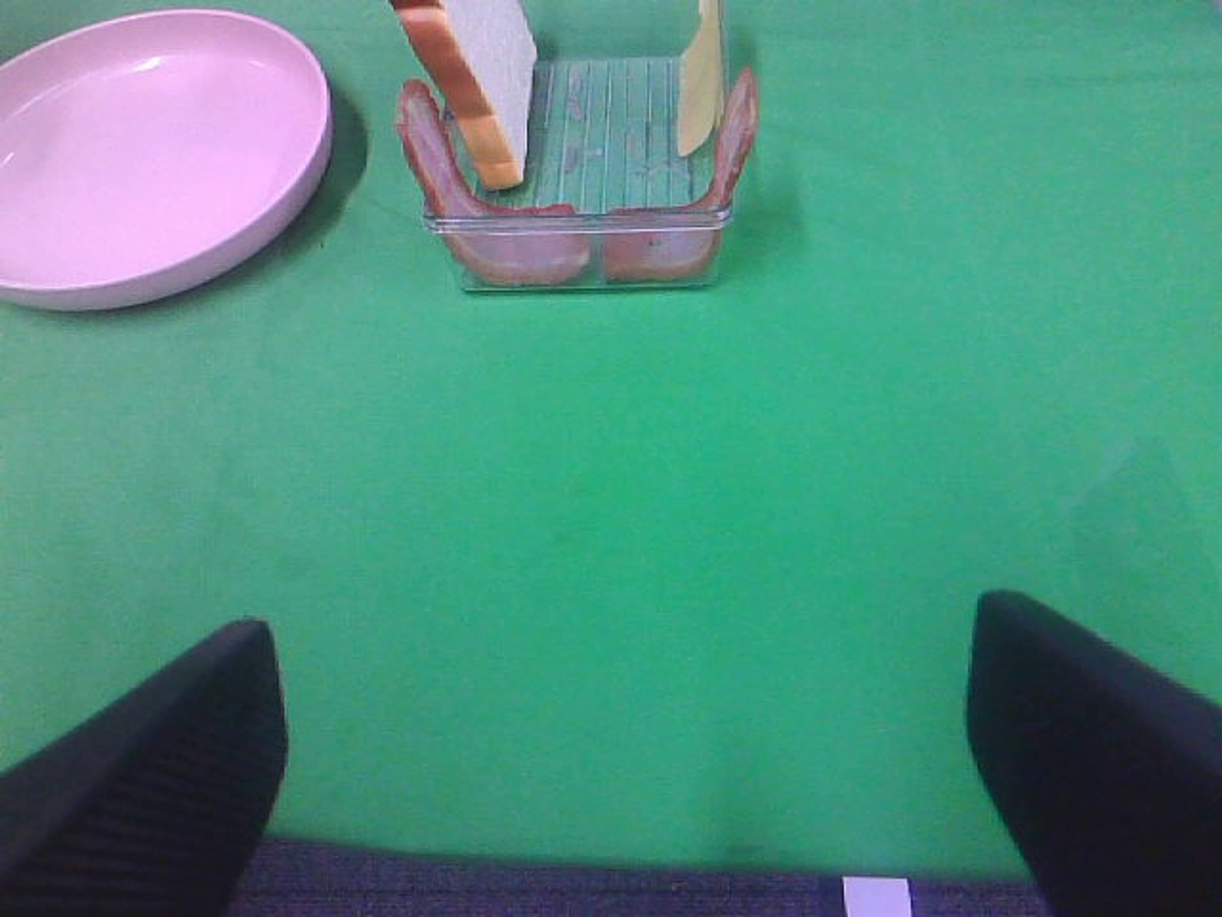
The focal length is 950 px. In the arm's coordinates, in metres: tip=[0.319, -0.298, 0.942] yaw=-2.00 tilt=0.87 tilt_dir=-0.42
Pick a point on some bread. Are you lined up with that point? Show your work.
Bread: pixel (472, 46)
Spot straight below the gripper: (606, 842)
Gap right in the picture ≈ -0.058 m
Gap up in the picture ≈ 0.323 m
Picture right, in the arm's axes = (cos(yaw), sin(yaw)) = (cos(-2.00), sin(-2.00)) = (-0.416, -0.909)
Picture up, in the arm's axes = (-sin(yaw), cos(yaw)) = (0.909, -0.416)
Move = gap right × picture right + gap up × picture up = -0.058 × (-0.416, -0.909) + 0.323 × (0.909, -0.416) = (0.318, -0.082) m
New position = tip + move = (0.319, -0.298) + (0.318, -0.082) = (0.637, -0.380) m
Distance to move = √(0.318² + (-0.082)²) = 0.328 m
Lined up (within 0.02 m)? 0.328 ≥ 0.02, so no
